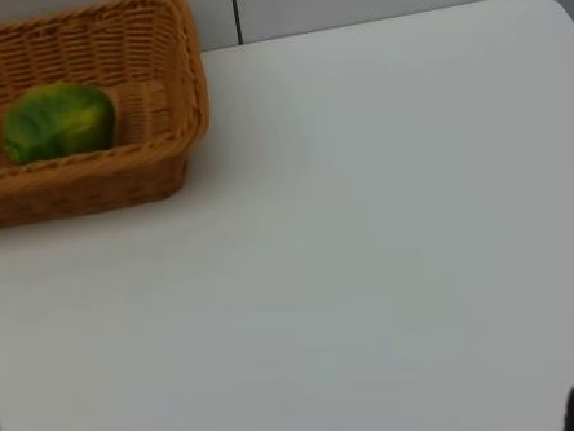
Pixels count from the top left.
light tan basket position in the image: (74, 187)
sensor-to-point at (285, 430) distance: 415 millimetres
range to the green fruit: 524 millimetres
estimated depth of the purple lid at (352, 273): not in frame
